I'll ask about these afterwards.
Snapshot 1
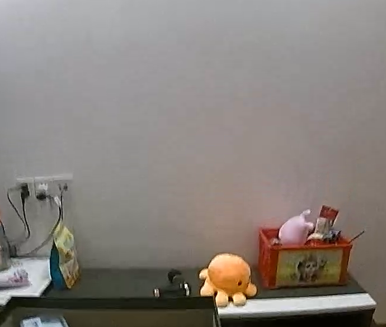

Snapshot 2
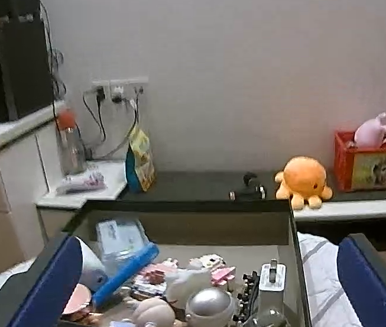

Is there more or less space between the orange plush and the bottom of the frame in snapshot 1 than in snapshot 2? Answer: Less
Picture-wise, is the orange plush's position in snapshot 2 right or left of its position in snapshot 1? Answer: Right
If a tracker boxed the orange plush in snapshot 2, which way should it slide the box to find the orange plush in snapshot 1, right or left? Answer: Left
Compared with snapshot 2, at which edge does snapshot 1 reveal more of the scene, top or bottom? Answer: Top
